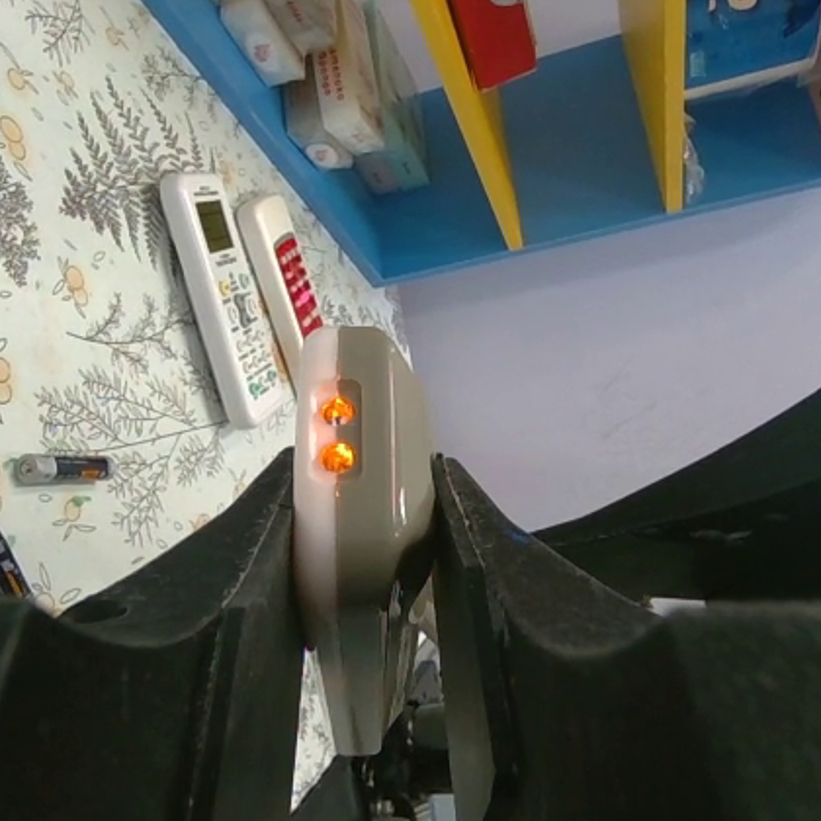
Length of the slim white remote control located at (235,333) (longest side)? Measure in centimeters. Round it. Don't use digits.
thirteen centimetres
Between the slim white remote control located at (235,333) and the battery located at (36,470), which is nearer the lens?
the battery
